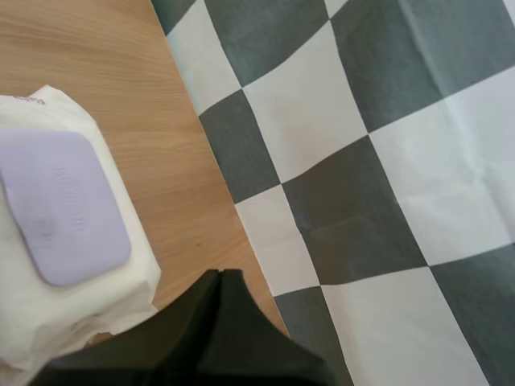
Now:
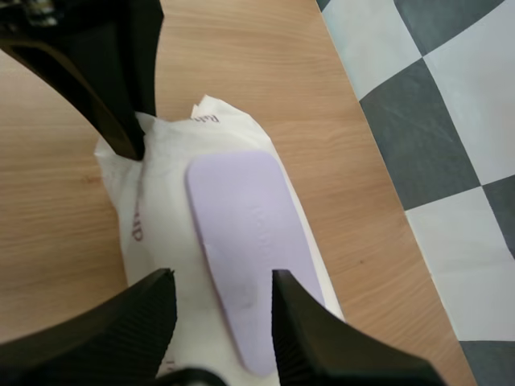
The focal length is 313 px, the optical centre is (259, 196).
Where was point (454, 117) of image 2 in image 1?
[263, 135]
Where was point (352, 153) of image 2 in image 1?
[191, 159]
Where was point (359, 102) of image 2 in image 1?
[198, 117]
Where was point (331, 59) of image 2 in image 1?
[175, 79]
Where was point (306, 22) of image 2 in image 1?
[151, 44]
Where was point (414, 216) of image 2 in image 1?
[241, 208]
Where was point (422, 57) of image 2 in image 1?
[242, 88]
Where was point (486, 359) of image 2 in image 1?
[289, 305]
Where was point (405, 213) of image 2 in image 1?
[235, 206]
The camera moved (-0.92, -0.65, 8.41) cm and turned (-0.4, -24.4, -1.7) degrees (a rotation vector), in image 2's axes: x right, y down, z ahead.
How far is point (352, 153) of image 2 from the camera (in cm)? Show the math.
In image 1: (191, 159)
Lens distortion: small
Corrected for the turn = (191, 159) rotated by (0.4, 24.4, 1.7) degrees = (328, 157)
Shift in x = 328 - 352 = -24 px
Pixels from centre = 328 - 259 = 69 px
Depth = (focal length * move right - pixels from centre * move ahead) / shift = (313 * (-0.92) - 69 * 8.41) / (-24) = (-287.96 - 580.29) / (-24) = -868.25 / (-24) = 36.2 cm
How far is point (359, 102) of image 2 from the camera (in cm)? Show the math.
In image 1: (198, 117)
Lens distortion: small
Corrected for the turn = (198, 117) rotated by (0.4, 24.4, 1.7) degrees = (336, 114)
Shift in x = 336 - 359 = -23 px
Pixels from centre = 336 - 259 = 77 px
Depth = (focal length * move right - pixels from centre * move ahead) / shift = (313 * (-0.92) - 77 * 8.41) / (-23) = (-287.96 - 647.57) / (-23) = -935.53 / (-23) = 40.7 cm
